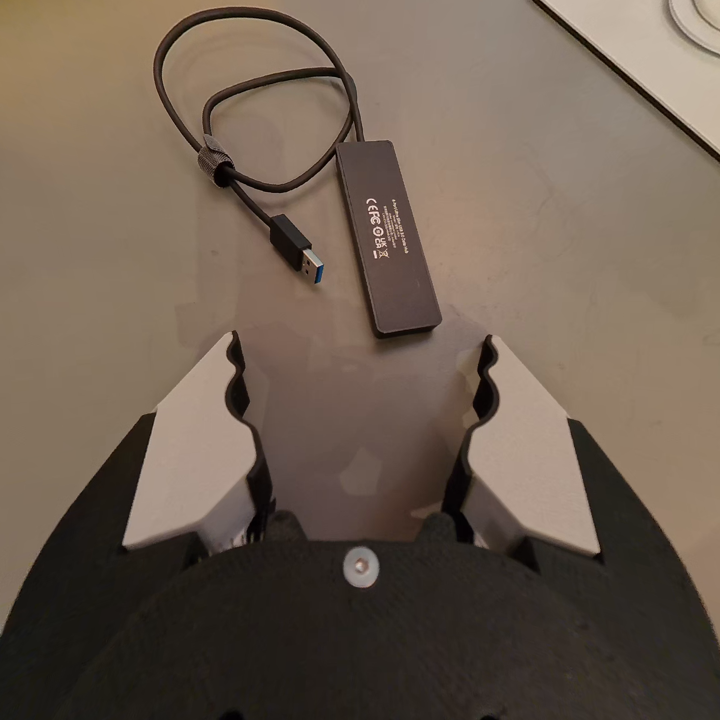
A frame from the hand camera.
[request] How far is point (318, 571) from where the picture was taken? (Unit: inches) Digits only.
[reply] 1.9
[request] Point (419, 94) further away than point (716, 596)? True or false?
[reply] true
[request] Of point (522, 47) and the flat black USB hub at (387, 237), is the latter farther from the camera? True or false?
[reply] false
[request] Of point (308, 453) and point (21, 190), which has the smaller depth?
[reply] point (308, 453)
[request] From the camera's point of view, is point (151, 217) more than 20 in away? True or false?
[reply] false
